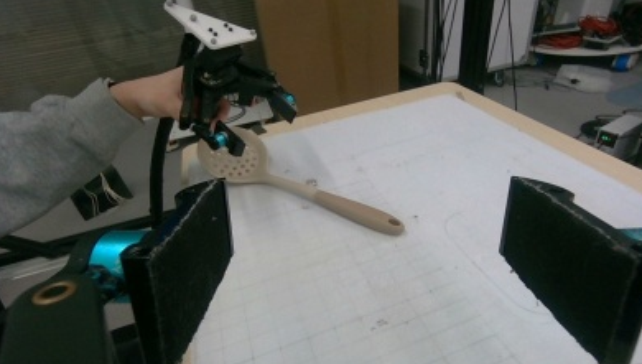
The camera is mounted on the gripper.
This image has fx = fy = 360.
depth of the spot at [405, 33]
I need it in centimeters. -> 244.4 centimeters.
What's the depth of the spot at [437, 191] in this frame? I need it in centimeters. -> 44.7 centimeters.
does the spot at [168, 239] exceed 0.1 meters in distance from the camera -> No.
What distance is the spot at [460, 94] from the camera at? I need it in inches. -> 27.6 inches.
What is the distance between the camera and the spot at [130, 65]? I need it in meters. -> 2.552 meters.
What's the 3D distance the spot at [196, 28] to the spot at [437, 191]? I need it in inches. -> 13.1 inches.
